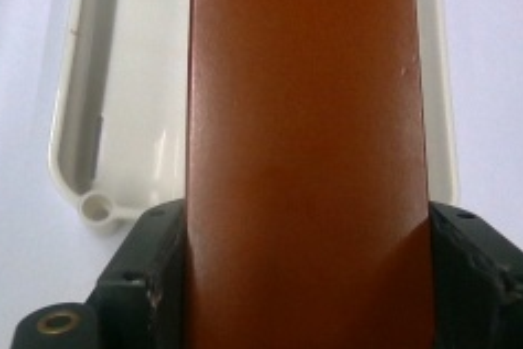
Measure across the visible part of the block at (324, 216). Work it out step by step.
True size ≈ 4.6 cm
Edge pixels: (188, 216), (427, 216)
Size in pixels = 427 - 188 = 239 px
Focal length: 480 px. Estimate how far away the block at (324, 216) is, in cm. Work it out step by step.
Depth = focal length · true size / size in pixels = 480 · 4.6 / 239 = 9.2 cm
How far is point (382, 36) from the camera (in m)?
0.097
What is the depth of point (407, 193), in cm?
9.3
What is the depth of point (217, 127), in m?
0.094
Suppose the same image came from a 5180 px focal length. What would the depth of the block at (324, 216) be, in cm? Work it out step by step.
Depth = focal length · true size / size in pixels = 5180 · 4.6 / 239 = 99.7 cm
